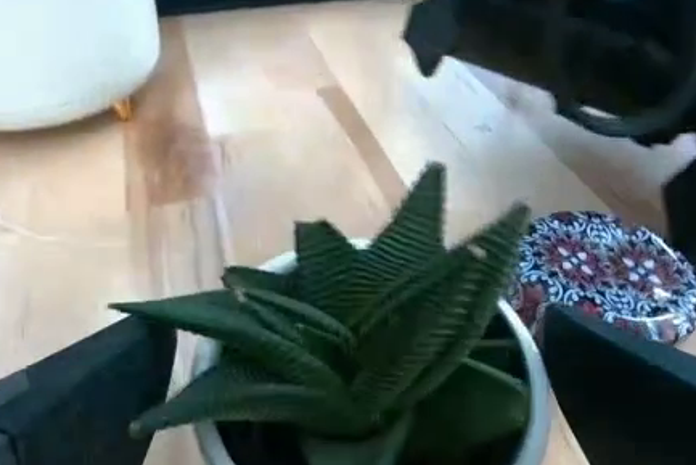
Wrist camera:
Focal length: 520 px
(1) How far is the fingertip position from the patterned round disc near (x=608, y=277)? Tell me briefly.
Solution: About 9.9 cm straight-line.
